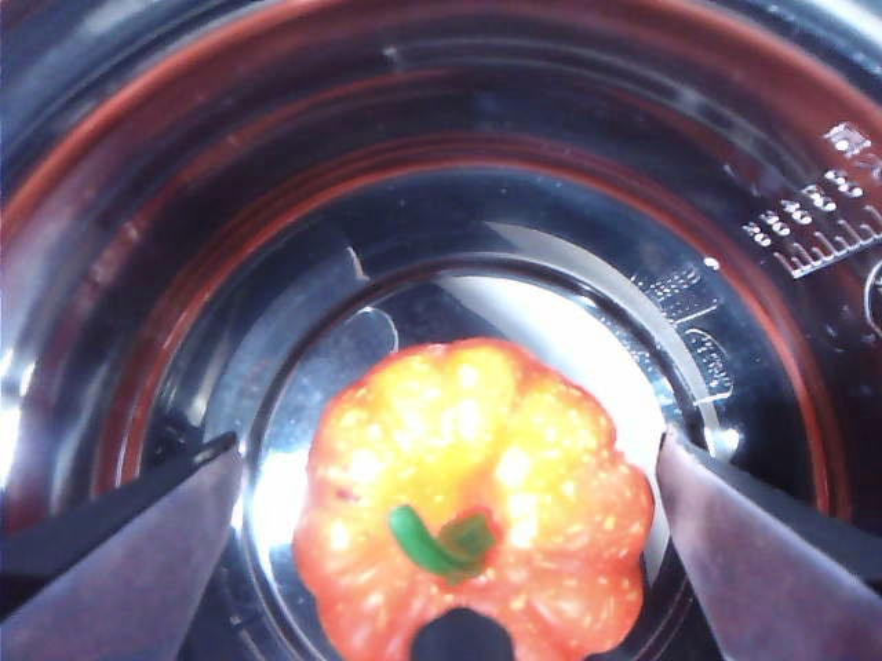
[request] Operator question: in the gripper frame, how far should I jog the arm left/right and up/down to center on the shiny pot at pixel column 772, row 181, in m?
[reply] Go 0.070 m to the right and 0.053 m up.
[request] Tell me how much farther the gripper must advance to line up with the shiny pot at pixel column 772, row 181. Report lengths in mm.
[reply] About 22 mm, forward only.
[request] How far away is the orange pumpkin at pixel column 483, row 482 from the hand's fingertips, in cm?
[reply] Estimated at 2.2 cm.
